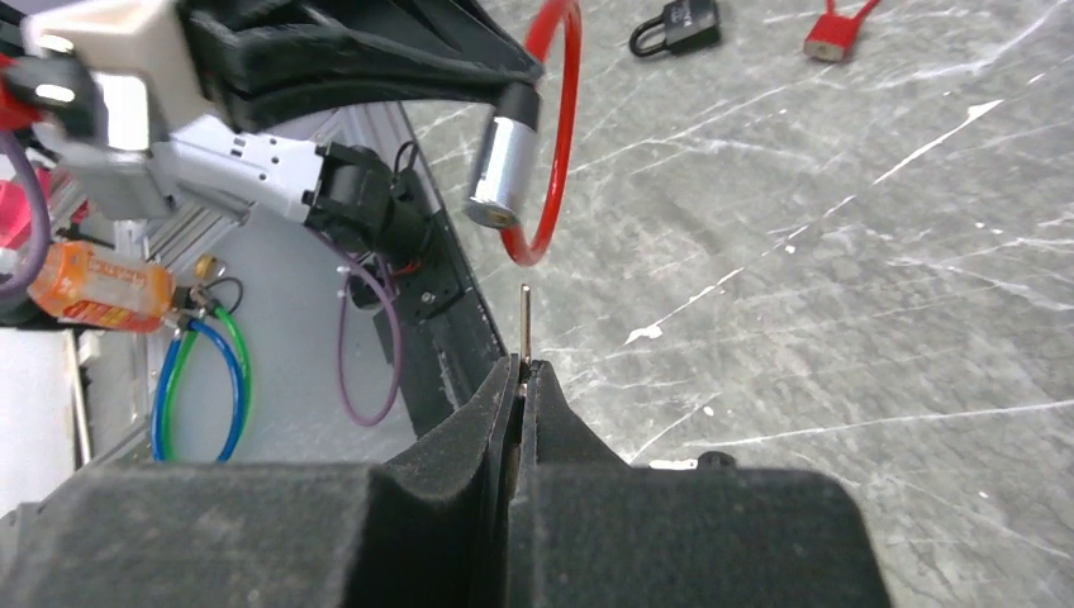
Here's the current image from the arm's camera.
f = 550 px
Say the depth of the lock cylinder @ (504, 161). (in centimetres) 22.1 centimetres
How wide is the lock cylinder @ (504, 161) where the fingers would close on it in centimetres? 2.3 centimetres
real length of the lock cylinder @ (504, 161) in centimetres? 6.4 centimetres
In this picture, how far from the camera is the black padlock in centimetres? 51.1 centimetres
